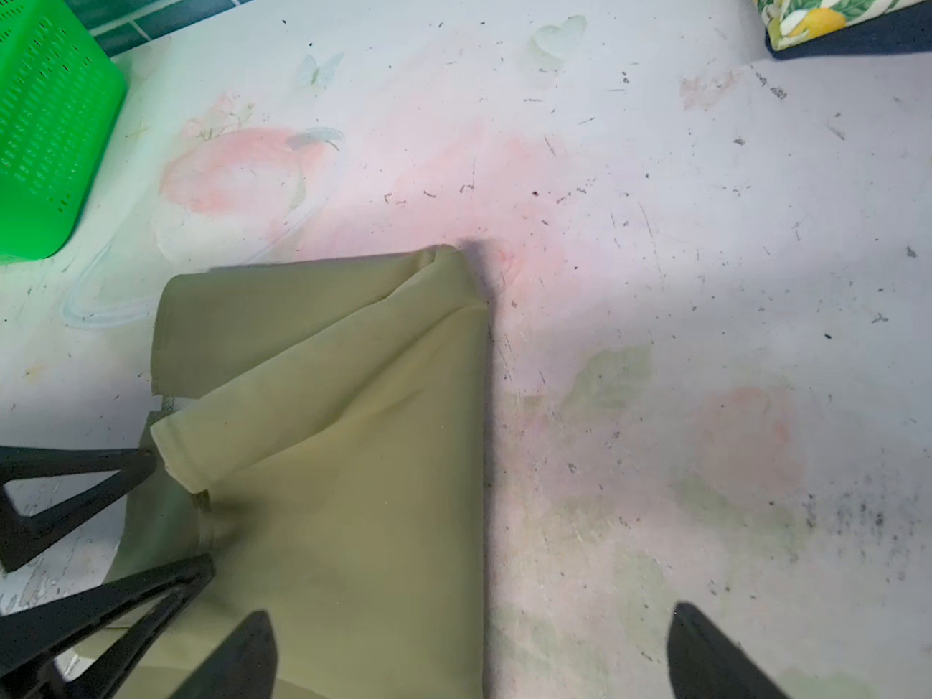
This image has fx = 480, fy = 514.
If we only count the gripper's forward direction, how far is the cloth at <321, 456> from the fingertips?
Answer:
Roughly 14.0 centimetres
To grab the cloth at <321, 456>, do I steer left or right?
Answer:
Left
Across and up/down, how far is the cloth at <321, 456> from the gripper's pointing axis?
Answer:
7.3 centimetres to the left / 7.3 centimetres down
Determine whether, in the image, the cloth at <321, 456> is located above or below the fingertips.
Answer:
Above
